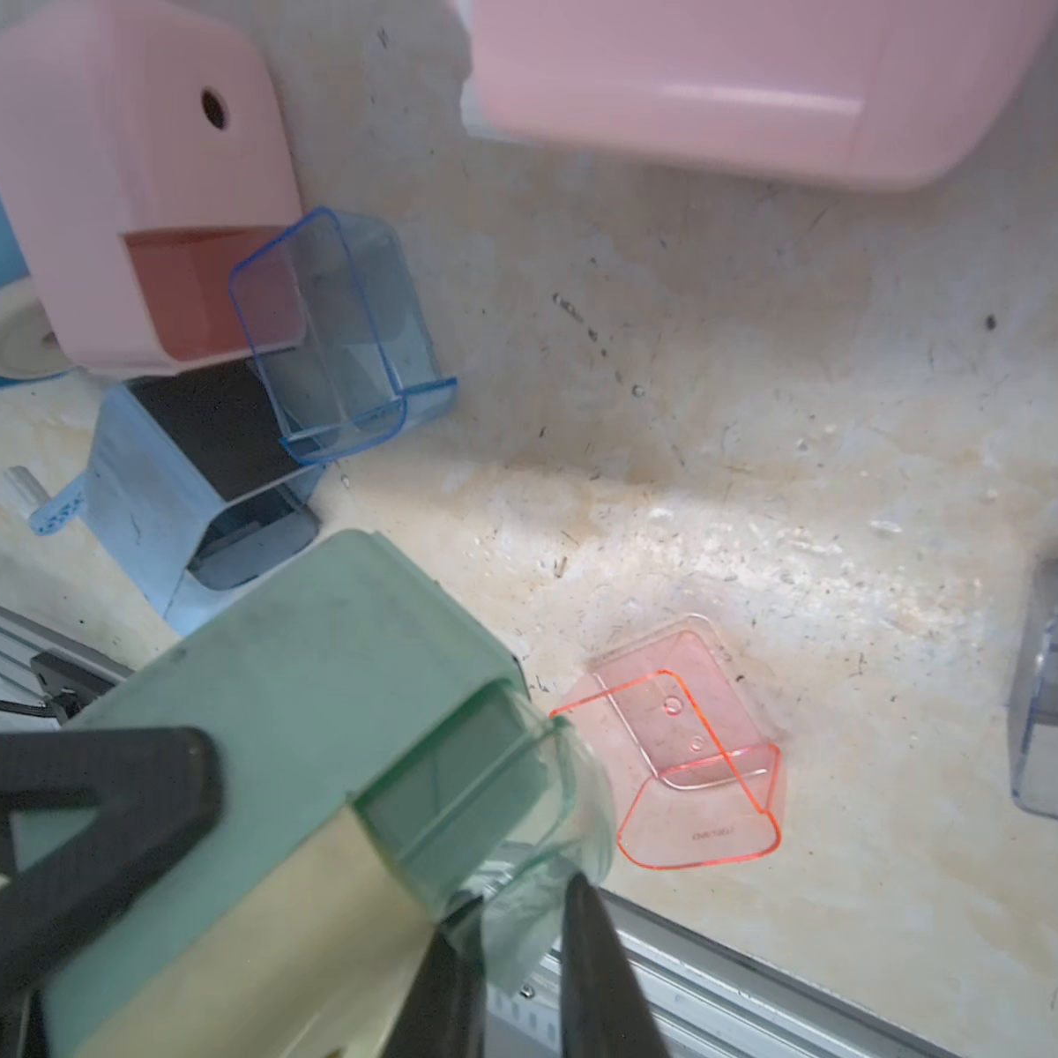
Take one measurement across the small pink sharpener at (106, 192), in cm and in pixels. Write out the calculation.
Actual size ≈ 7.5 cm
Edge pixels: (11, 224), (284, 133)
Apparent size = √((284 - 11)² + (224 - 133)²) = 288 px
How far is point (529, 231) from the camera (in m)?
0.156
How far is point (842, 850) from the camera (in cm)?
19.8
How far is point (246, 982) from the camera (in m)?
0.075
